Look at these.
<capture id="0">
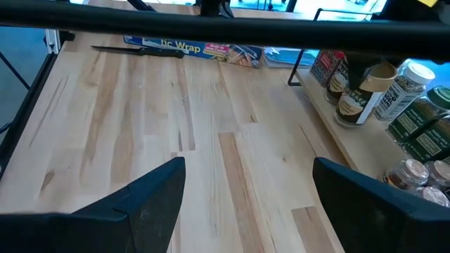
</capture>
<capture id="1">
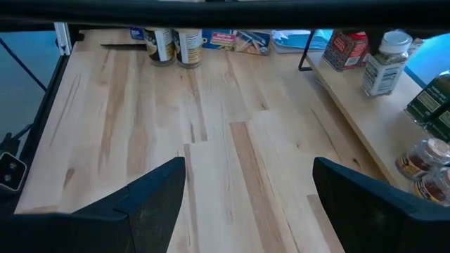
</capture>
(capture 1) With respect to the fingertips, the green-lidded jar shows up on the right side of the frame.
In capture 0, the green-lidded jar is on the right.
